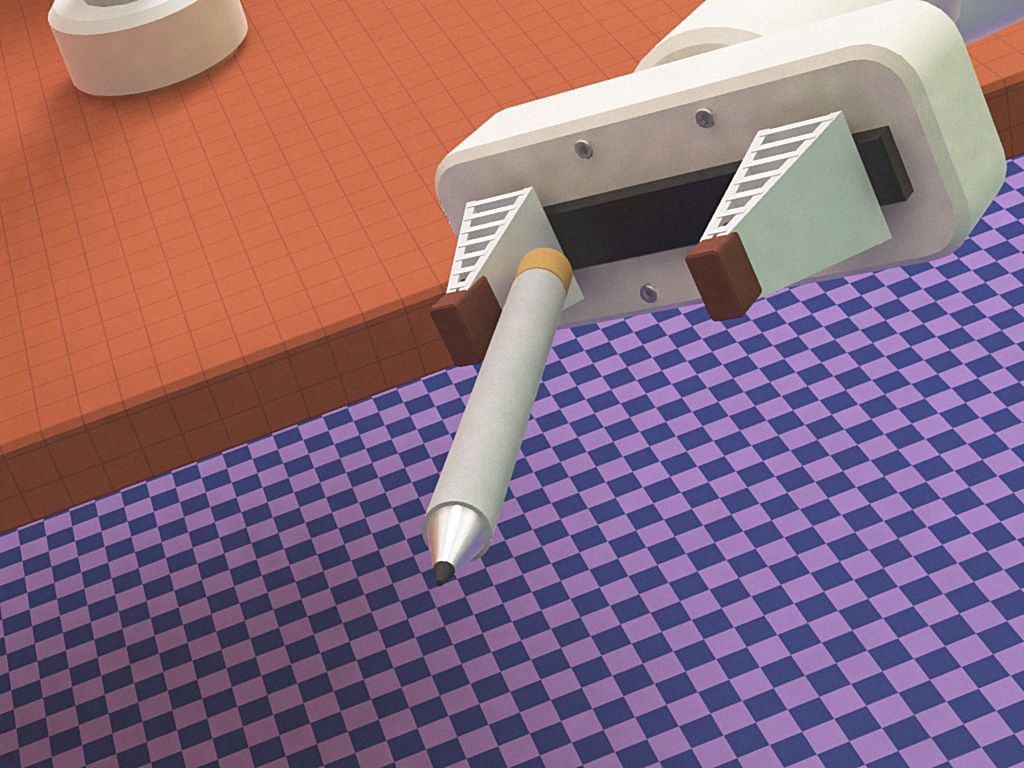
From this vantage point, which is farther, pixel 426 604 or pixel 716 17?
pixel 426 604

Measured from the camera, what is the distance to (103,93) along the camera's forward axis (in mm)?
779

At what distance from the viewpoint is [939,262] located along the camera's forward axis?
2.087 metres

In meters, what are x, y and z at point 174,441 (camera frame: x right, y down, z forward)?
(-0.104, 0.018, 0.606)

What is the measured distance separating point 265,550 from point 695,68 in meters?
1.541

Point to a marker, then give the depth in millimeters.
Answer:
(496, 416), 372 millimeters

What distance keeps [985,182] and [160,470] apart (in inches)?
11.38

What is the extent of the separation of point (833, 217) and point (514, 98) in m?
0.304

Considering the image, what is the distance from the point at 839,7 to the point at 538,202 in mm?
89

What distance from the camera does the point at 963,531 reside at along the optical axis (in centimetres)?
173.4

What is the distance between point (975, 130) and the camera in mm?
427

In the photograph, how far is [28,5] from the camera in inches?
35.25

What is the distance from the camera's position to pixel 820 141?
0.410m

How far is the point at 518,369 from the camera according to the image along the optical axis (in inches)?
15.43

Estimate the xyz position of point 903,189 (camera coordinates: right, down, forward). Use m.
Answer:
(0.083, -0.041, 0.417)

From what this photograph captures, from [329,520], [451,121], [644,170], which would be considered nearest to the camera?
[644,170]

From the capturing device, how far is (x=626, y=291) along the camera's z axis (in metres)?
0.475
